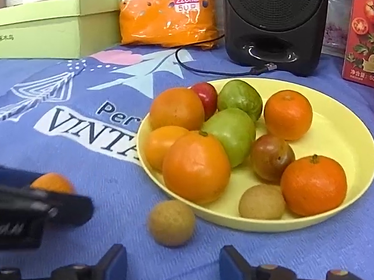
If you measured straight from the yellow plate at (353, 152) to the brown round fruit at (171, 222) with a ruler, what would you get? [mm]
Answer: 161
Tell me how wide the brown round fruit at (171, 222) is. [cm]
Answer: 2.6
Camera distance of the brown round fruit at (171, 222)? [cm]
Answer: 16.5
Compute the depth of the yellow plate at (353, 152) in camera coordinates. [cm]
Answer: 22.4
